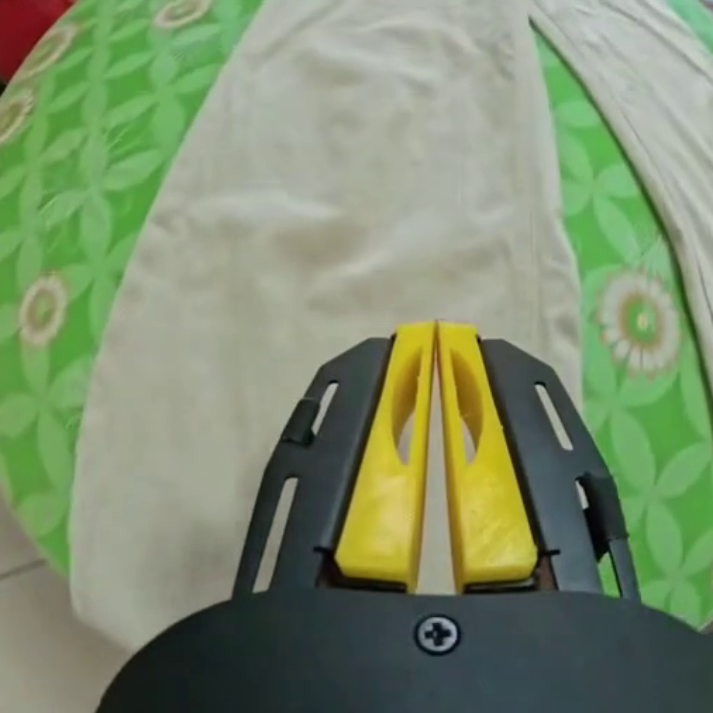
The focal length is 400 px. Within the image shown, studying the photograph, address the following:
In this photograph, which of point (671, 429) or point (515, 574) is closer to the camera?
point (515, 574)

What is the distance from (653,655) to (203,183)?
368 mm

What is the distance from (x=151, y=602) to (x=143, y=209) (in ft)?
1.02

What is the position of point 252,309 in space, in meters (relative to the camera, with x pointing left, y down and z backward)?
(0.074, -0.032, -0.277)

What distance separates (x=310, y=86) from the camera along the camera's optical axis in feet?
1.04

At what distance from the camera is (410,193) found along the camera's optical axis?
0.28 meters

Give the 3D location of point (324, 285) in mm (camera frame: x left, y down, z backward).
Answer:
(23, -49, -274)

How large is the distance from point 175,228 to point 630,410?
384 mm

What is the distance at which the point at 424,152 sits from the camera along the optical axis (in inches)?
11.27

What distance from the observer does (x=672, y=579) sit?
22.7cm

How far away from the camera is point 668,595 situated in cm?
22.5

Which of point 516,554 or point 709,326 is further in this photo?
point 709,326

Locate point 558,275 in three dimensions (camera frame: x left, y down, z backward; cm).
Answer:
(-15.0, -6.0, -26.6)

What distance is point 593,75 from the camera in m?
0.30

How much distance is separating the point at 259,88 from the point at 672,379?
1.482ft

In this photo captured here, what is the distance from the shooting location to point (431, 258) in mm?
272

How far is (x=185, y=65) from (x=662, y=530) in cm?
62.8

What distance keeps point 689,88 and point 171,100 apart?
0.60m

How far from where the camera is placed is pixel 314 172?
291mm

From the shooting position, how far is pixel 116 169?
0.31 meters

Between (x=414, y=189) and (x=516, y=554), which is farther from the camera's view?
(x=414, y=189)
